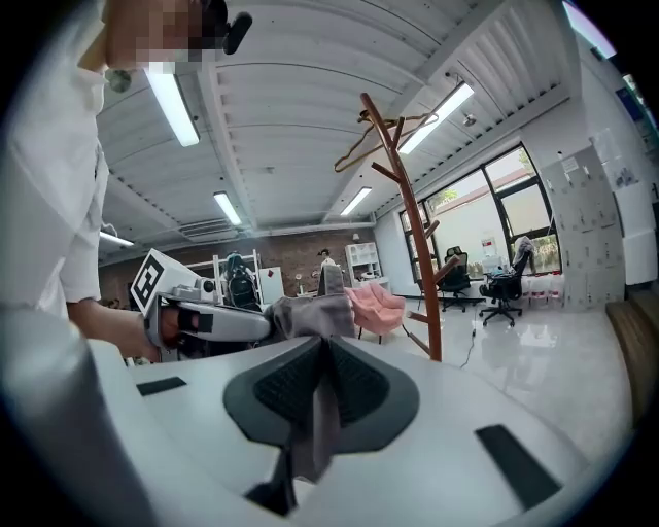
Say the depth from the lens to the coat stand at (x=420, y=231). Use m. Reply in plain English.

It's roughly 0.37 meters from the lens.

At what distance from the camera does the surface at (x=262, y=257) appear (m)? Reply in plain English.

Somewhere near 4.21 meters.

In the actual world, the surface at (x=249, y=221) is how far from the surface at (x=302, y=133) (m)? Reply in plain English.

It's about 2.79 meters.

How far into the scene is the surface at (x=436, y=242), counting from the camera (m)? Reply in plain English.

Approximately 3.45 meters.

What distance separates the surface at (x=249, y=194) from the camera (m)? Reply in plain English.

About 2.80 meters.

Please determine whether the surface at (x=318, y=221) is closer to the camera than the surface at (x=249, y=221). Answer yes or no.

No

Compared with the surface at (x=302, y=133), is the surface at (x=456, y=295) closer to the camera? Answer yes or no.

No

